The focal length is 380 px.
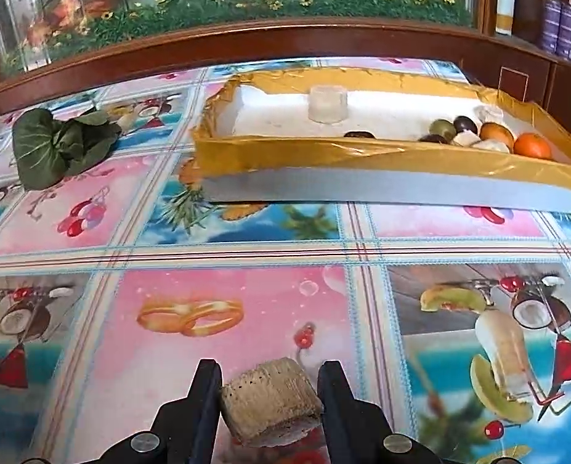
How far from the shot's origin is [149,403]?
14.2cm

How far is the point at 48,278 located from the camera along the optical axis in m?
0.204

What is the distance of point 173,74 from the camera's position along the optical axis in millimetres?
465

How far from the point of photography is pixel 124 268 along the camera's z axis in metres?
0.207

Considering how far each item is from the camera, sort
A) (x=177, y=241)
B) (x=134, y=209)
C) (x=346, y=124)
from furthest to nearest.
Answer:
(x=346, y=124)
(x=134, y=209)
(x=177, y=241)

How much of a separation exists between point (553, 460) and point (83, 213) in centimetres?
32.4

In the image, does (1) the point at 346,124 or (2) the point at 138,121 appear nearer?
(1) the point at 346,124

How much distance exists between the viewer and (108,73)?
43.21 inches

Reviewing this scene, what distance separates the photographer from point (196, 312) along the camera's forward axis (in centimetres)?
18.0

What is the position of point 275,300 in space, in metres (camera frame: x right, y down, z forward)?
(-0.005, 0.034, 0.185)

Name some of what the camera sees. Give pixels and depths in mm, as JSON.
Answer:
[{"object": "green leafy vegetable", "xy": [56, 146], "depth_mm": 307}, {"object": "small translucent cup", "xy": [326, 102], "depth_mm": 336}]

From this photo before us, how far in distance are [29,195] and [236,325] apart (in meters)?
0.261

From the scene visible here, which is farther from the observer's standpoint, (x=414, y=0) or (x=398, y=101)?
(x=414, y=0)

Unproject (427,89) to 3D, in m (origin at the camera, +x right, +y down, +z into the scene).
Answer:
(0.149, -0.153, 0.361)

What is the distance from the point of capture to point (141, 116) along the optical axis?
403 millimetres

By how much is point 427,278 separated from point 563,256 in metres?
0.107

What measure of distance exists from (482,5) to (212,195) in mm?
1274

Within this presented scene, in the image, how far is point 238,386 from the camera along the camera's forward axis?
0.342ft
